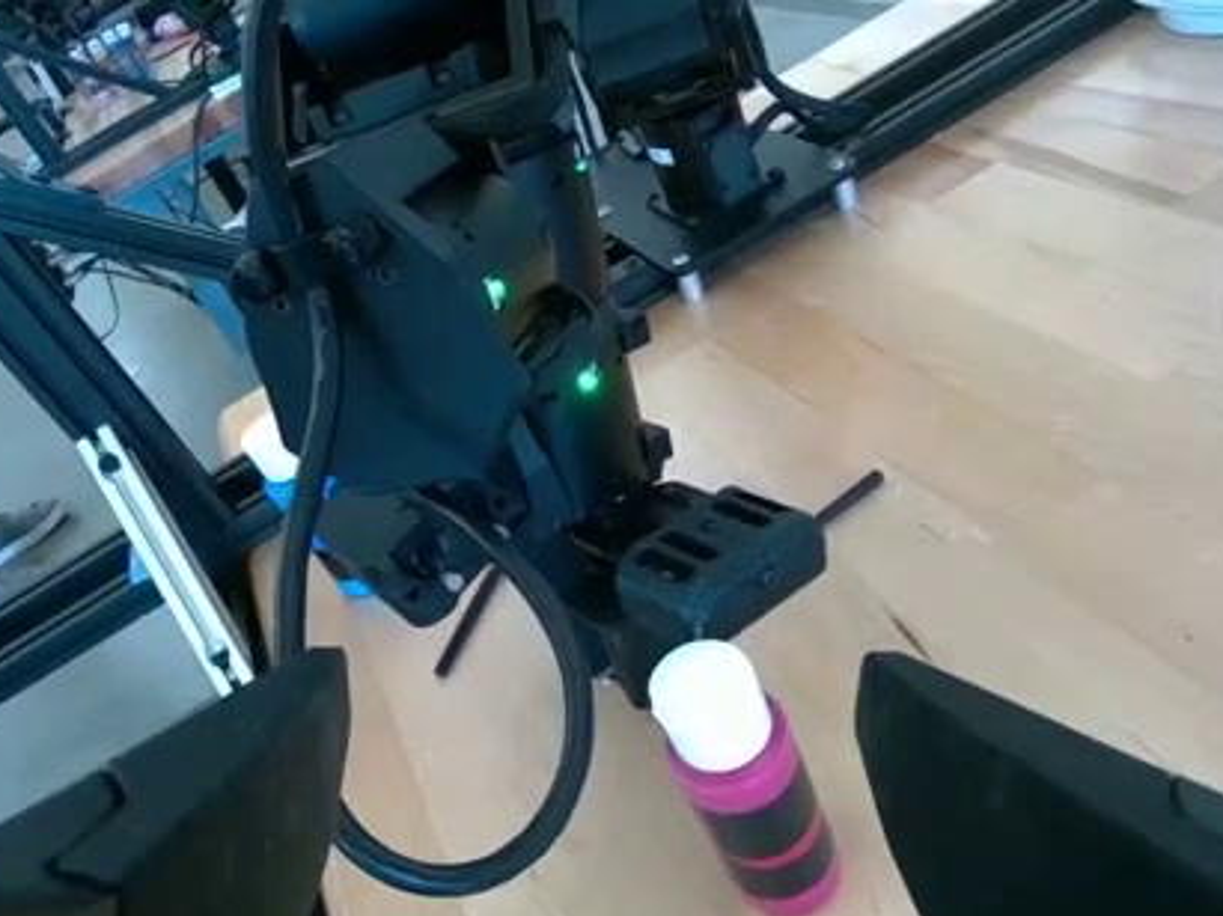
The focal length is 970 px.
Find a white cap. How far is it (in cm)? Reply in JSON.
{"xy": [709, 697], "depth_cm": 23.7}
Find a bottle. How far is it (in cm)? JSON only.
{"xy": [742, 774], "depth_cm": 24.6}
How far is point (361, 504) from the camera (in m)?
0.303
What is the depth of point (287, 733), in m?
0.086
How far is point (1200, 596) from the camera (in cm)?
30.9
